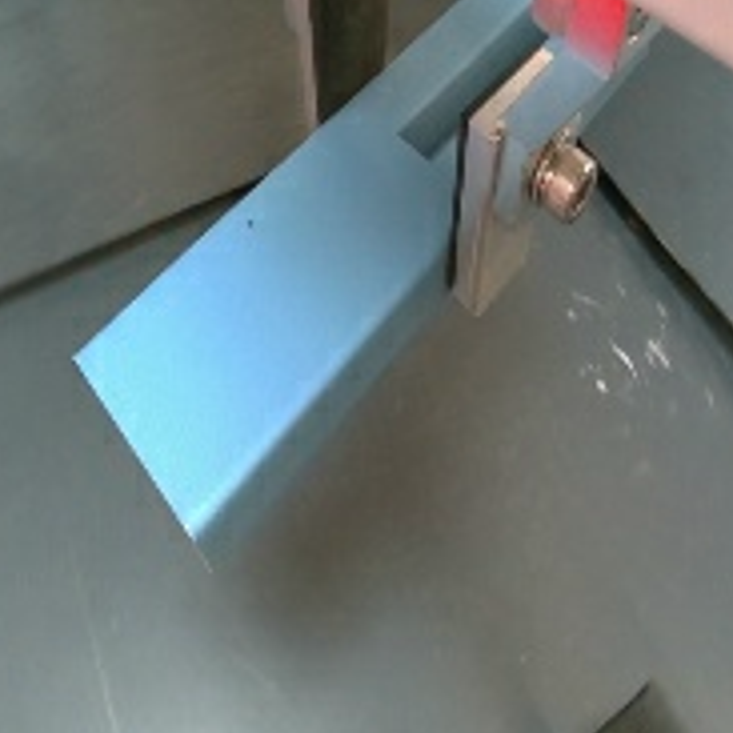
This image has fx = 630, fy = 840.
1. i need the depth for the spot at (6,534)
It's 213 millimetres away.
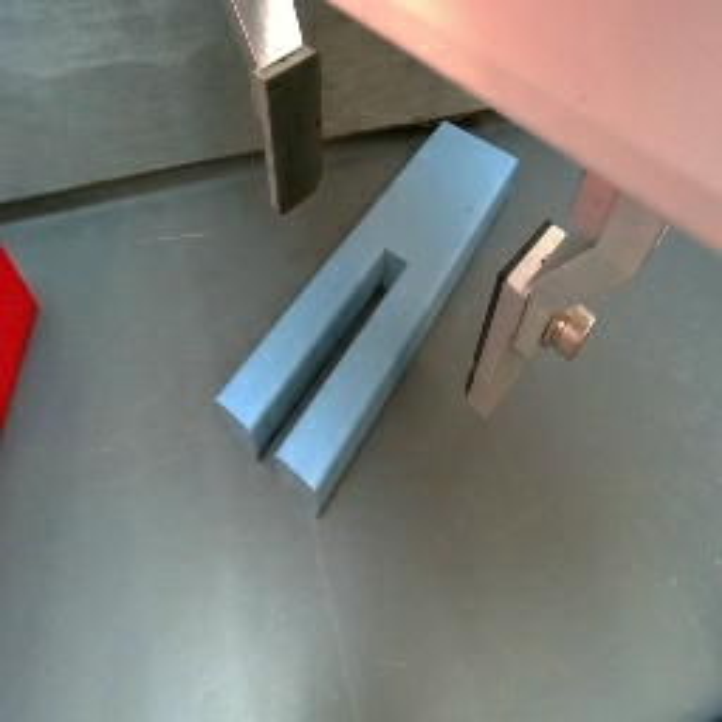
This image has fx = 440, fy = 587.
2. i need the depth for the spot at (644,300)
It's 183 millimetres away.
